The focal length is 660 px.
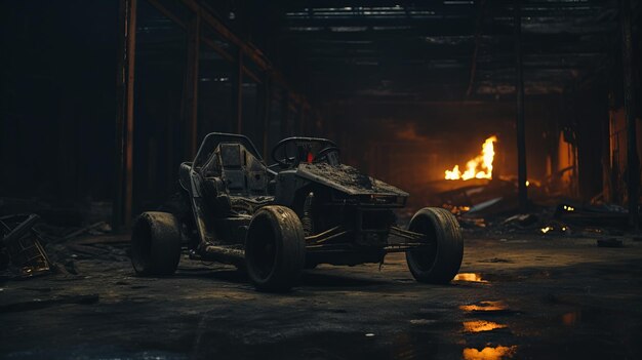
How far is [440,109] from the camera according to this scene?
108ft

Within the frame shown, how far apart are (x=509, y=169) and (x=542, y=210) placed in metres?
17.2

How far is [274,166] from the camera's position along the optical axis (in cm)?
813

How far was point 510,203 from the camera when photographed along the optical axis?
21734 millimetres

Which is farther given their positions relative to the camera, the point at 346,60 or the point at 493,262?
the point at 346,60

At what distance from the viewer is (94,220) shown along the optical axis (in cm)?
1405

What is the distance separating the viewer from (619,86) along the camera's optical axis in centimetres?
1983

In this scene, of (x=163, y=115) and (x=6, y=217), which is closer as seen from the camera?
(x=6, y=217)

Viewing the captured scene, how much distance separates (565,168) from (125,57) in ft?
72.7

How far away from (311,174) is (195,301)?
1.70m

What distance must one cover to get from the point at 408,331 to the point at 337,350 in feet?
2.17

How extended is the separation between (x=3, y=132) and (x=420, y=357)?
19097 mm

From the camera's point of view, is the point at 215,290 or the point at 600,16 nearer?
the point at 215,290

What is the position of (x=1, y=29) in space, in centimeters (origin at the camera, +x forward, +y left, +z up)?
(1680, 810, 382)

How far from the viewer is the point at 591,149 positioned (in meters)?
25.3

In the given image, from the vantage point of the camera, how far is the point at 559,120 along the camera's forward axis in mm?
29688

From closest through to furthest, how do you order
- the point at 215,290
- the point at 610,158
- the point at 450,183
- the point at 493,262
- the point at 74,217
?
the point at 215,290 < the point at 493,262 < the point at 74,217 < the point at 610,158 < the point at 450,183

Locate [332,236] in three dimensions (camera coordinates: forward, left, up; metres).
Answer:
(6.07, -0.11, -0.52)

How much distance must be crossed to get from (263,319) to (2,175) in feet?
57.7

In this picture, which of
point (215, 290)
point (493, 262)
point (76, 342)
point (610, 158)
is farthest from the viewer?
point (610, 158)

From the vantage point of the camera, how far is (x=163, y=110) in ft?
77.8

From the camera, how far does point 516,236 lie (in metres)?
14.2

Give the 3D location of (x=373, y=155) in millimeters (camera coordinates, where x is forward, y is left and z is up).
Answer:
(42219, -3367, 1569)
